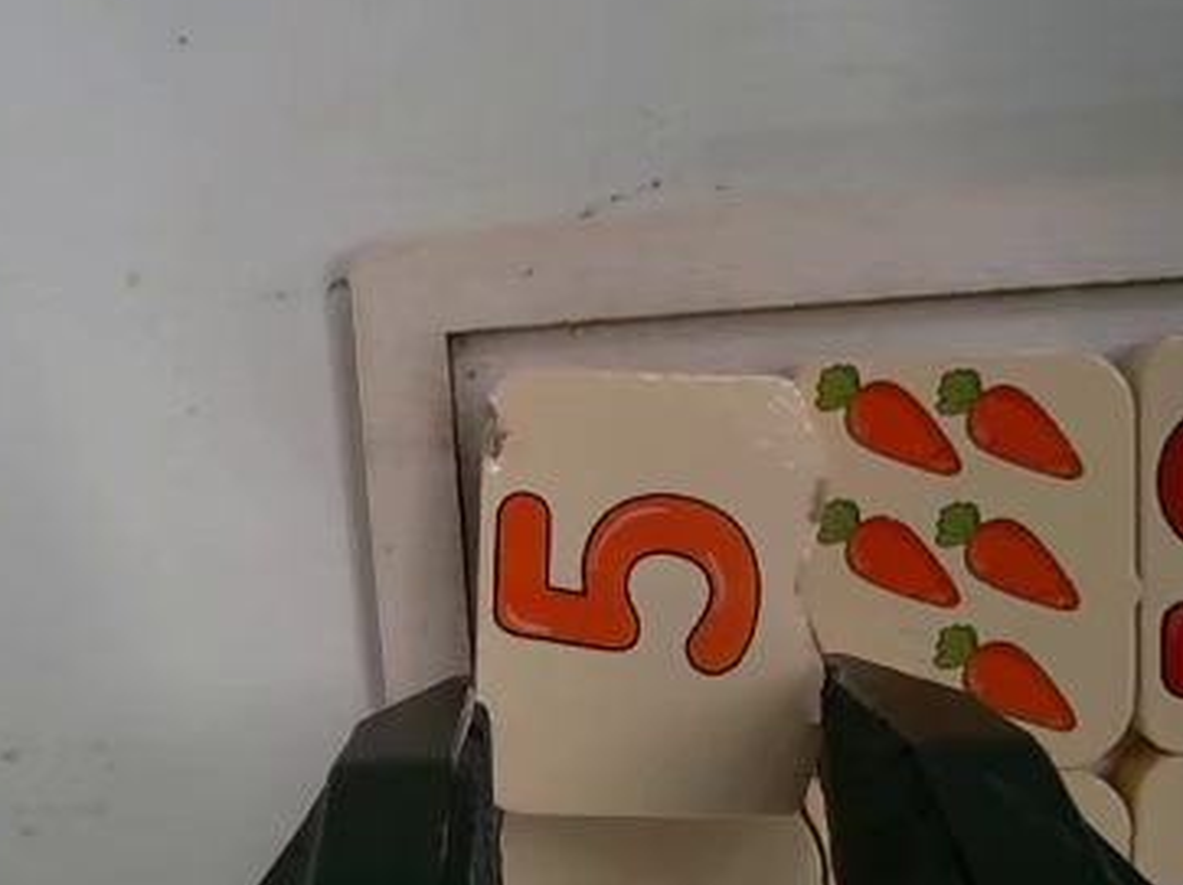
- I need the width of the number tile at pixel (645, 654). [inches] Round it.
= 1
